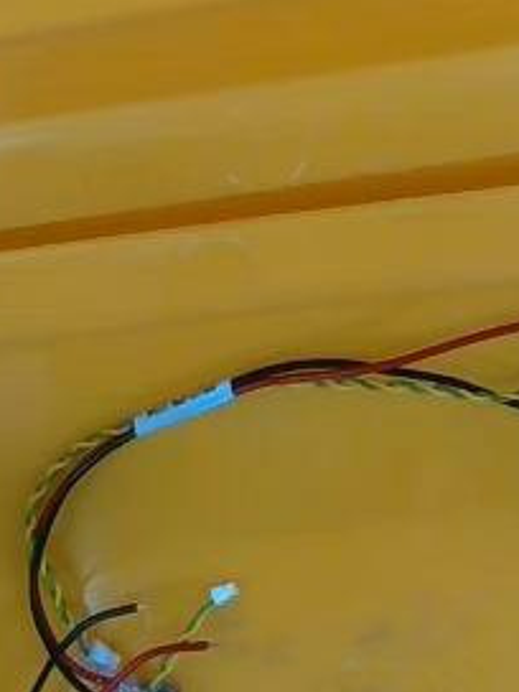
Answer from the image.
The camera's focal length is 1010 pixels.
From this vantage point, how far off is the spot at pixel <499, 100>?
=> Estimated at 133 millimetres.
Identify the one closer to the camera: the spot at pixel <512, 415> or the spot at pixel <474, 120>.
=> Closer: the spot at pixel <474, 120>
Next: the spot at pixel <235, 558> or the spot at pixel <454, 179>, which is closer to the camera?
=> The nearer one is the spot at pixel <454, 179>.
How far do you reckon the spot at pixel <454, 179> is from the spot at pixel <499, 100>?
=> Roughly 13 millimetres.
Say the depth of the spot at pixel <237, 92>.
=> Somewhere near 139 millimetres.
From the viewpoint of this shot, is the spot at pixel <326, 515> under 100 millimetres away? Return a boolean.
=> false
